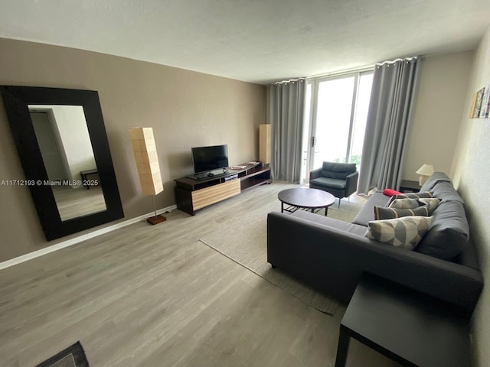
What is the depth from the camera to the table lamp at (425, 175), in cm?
293.0
